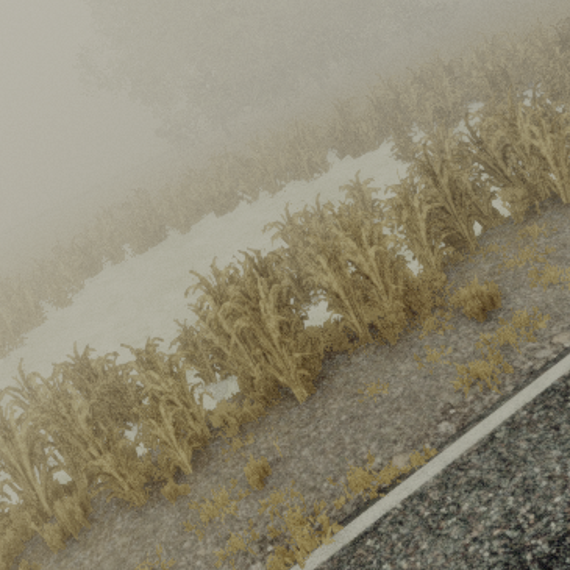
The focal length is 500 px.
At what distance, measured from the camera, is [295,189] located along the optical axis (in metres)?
19.1

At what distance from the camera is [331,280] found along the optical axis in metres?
7.01

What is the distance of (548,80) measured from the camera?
45.2 ft

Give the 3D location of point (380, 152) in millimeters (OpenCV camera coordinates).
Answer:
(3446, -4982, 18343)

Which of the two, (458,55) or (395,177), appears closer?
(395,177)

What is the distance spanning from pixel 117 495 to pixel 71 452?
1.86 metres

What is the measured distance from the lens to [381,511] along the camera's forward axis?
15.8 feet

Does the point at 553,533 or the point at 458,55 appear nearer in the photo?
the point at 553,533

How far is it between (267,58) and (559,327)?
3456cm

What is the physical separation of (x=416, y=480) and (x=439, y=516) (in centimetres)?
45

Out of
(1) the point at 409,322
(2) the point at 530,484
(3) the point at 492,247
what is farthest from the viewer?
(3) the point at 492,247

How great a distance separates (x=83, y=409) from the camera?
290 inches

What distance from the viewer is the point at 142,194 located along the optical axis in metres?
22.6

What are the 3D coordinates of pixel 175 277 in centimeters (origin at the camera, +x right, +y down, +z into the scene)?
(-374, -33, 1663)

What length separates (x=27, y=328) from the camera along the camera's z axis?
598 inches

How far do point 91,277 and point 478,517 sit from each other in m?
17.2

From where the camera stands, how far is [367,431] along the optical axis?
19.5 ft

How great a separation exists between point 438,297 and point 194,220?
13.9 metres

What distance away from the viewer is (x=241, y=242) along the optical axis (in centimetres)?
1693

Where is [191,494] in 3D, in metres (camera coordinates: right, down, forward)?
(-1.16, 2.48, 6.22)

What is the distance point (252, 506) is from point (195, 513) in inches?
28.8

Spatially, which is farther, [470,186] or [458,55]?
[458,55]

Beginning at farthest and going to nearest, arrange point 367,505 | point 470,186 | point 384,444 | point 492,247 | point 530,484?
point 470,186
point 492,247
point 384,444
point 367,505
point 530,484
